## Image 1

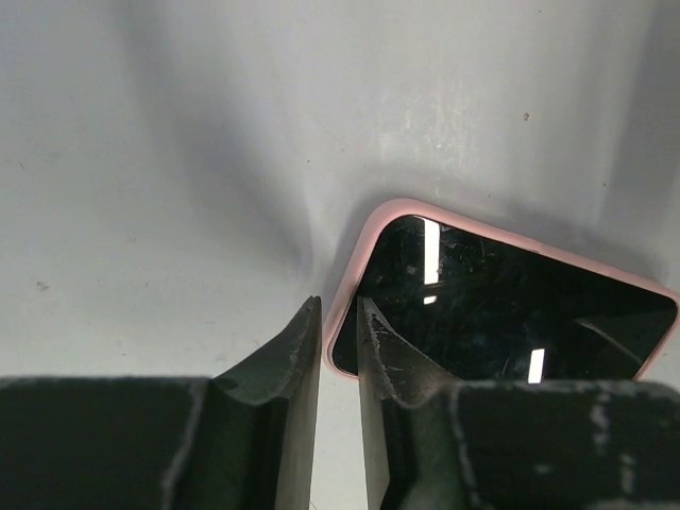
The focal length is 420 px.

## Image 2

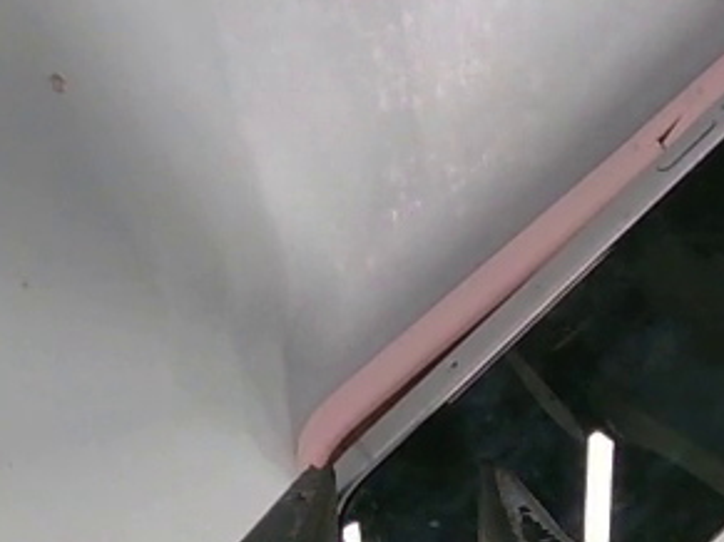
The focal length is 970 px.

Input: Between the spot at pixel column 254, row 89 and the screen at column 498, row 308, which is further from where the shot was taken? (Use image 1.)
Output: the screen at column 498, row 308
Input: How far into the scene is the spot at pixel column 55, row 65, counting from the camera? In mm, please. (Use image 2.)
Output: 145 millimetres
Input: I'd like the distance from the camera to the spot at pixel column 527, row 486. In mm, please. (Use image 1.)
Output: 29 millimetres
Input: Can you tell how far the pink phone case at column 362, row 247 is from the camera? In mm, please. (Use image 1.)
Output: 143 millimetres
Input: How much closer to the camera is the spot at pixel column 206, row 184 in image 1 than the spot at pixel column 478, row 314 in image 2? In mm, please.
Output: 27 millimetres
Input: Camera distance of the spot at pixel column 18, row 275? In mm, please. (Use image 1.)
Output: 141 millimetres
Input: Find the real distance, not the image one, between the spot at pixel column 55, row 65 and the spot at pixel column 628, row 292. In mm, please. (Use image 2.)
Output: 95 millimetres
